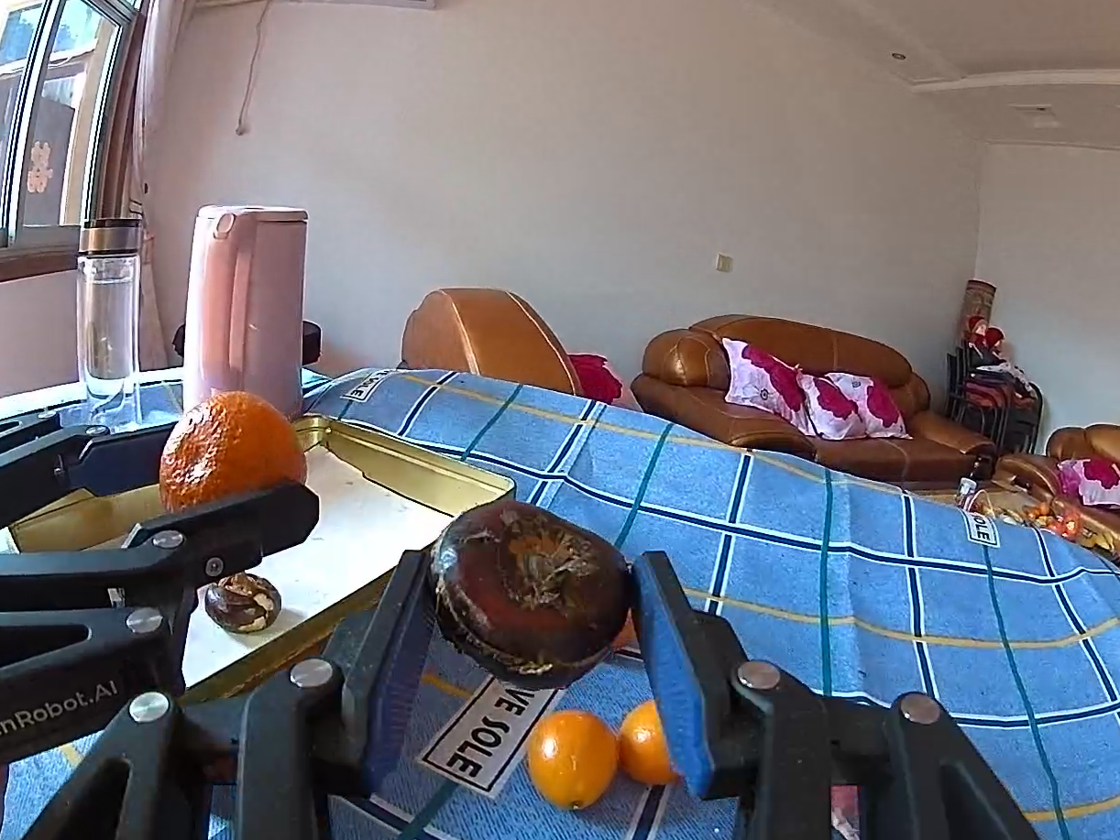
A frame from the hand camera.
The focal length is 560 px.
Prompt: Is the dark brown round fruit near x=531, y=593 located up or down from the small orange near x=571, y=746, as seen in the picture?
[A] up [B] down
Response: A

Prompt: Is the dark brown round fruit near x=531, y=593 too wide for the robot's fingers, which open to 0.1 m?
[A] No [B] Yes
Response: A

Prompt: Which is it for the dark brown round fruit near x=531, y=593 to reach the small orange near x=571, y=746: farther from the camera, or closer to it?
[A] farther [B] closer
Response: A

